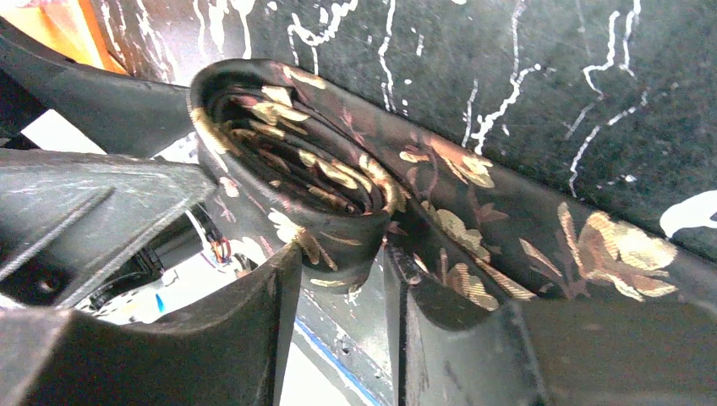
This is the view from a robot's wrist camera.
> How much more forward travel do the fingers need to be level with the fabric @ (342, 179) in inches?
0.8in
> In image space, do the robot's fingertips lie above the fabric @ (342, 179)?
no
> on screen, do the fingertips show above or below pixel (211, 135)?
below
